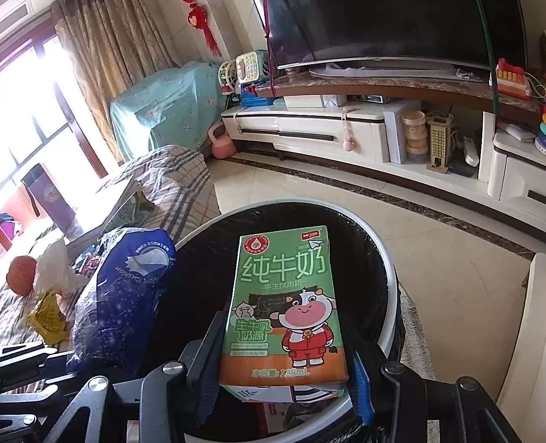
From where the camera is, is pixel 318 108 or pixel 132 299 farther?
pixel 318 108

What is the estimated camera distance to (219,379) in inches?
3.31

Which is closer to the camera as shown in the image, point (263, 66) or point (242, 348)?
point (242, 348)

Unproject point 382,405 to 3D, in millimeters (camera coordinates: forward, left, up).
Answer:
(59, -33, -54)

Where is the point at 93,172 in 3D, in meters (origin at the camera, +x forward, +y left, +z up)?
(2.336, 1.931, 0.580)

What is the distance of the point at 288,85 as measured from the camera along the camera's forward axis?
3.760 ft

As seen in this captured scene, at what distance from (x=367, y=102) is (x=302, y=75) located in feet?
1.363

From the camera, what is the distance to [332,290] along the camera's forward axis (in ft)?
0.347

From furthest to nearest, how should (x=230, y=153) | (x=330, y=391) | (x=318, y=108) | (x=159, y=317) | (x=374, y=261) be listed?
(x=230, y=153) → (x=318, y=108) → (x=159, y=317) → (x=374, y=261) → (x=330, y=391)

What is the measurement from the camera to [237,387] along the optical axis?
83mm

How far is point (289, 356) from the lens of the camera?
0.087 meters

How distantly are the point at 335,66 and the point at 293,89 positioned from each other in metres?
0.244

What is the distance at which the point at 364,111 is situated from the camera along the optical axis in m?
0.939

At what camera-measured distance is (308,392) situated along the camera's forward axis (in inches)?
3.34

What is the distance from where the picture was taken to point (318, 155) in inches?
48.71

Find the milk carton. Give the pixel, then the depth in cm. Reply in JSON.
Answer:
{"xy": [286, 299], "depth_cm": 10.8}

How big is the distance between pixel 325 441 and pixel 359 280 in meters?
0.130

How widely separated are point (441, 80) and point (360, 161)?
501 millimetres
